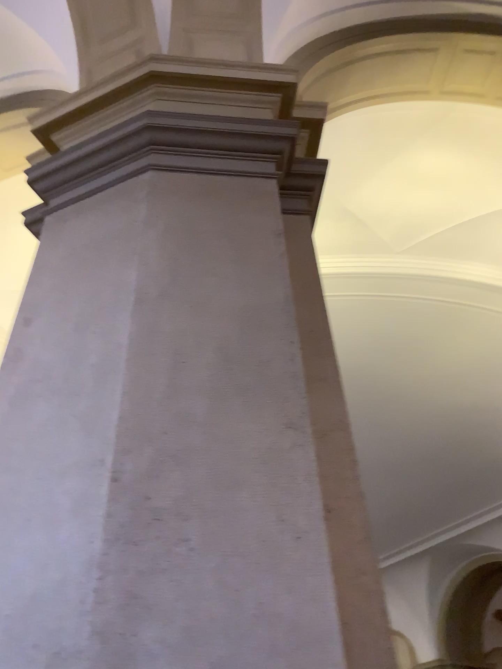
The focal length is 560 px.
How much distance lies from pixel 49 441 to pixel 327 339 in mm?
1040

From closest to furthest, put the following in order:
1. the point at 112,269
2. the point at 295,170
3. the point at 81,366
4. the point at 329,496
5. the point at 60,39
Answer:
1. the point at 329,496
2. the point at 81,366
3. the point at 112,269
4. the point at 295,170
5. the point at 60,39

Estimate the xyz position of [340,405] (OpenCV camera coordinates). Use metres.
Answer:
(0.30, 0.25, 1.91)

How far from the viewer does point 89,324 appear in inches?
74.9

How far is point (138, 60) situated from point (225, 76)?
2.40 ft

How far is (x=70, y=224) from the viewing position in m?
2.40

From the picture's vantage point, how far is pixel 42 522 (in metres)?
1.44

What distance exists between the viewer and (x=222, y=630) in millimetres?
1222

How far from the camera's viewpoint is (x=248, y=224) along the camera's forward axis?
87.2 inches

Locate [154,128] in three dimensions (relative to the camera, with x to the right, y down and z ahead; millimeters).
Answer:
(-442, -927, 2523)

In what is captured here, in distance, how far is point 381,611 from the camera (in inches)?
58.1

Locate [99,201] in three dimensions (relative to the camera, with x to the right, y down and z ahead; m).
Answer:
(-0.66, -0.57, 2.43)

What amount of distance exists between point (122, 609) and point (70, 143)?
2.37 meters

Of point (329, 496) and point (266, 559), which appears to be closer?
point (266, 559)

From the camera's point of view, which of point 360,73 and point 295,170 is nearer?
point 295,170

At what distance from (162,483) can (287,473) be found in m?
0.33

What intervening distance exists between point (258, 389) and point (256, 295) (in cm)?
40

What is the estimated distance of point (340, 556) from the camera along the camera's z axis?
153 cm

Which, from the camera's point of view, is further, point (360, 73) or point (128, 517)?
point (360, 73)

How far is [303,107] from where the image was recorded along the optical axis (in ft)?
9.94

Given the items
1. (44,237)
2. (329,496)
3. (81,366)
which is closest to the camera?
(329,496)

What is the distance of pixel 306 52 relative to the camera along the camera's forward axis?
3.69 m

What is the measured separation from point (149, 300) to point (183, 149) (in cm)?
95
